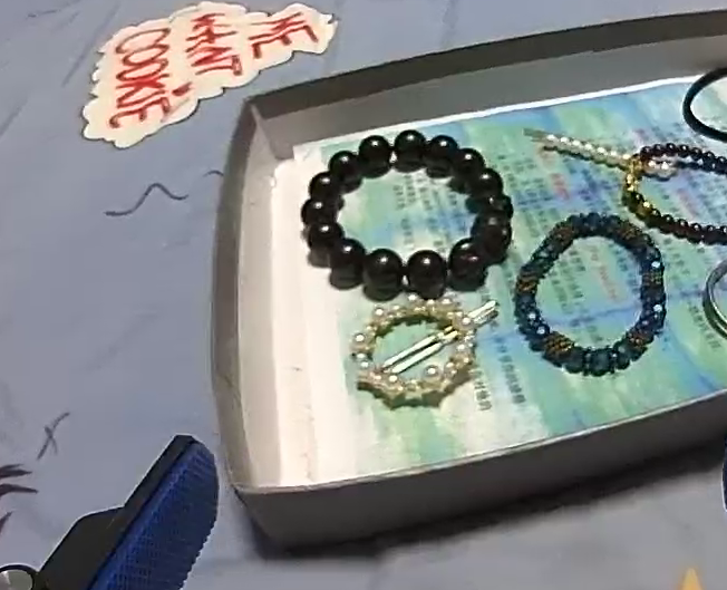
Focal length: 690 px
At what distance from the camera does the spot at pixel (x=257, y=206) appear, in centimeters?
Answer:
26.8 cm
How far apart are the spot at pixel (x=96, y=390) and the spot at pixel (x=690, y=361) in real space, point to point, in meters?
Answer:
0.198 m
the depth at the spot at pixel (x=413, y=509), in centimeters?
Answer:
16.7 cm
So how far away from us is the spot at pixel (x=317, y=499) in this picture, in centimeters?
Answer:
15.8 cm
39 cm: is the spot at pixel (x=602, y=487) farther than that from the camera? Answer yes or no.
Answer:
no
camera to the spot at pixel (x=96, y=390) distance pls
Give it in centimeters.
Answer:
22.9 cm
